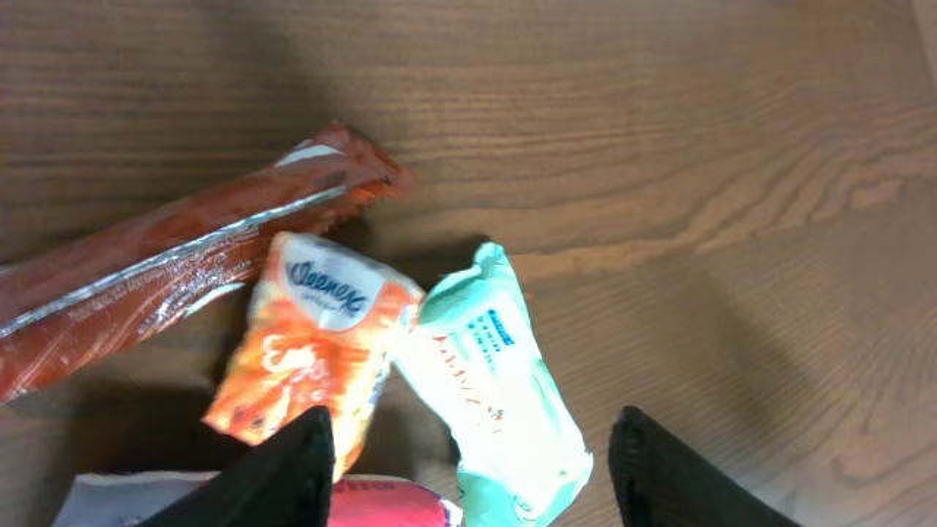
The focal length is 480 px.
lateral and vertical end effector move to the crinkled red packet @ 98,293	11.1cm to the left; 0.2cm up
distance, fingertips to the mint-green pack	9.3cm
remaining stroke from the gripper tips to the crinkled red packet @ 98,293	5.2cm
